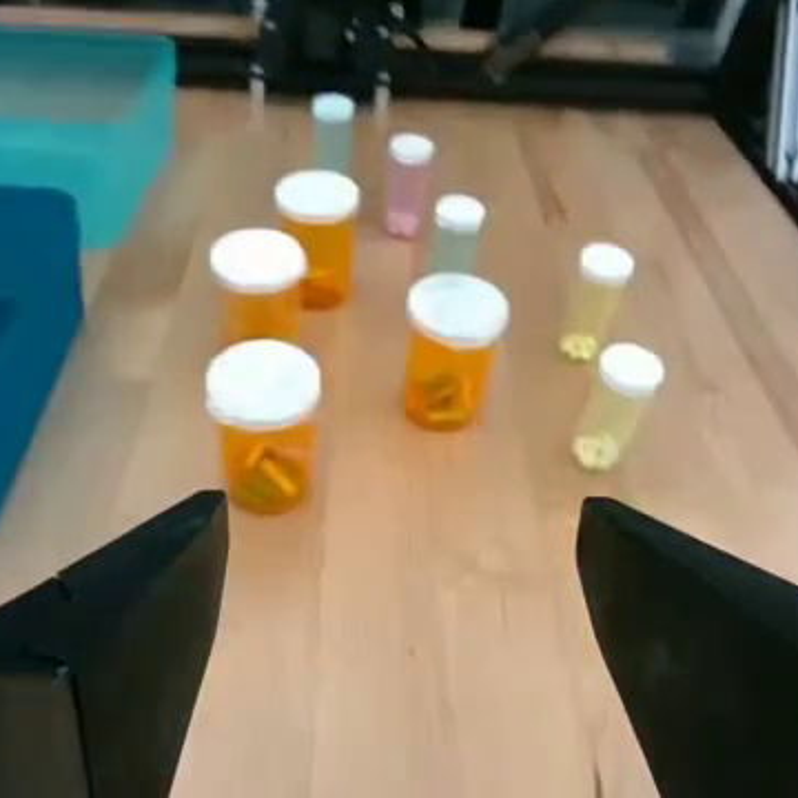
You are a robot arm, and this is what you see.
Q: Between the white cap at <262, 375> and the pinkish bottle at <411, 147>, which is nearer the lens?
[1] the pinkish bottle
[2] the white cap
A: 2
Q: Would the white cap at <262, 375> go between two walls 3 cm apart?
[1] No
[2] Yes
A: 1
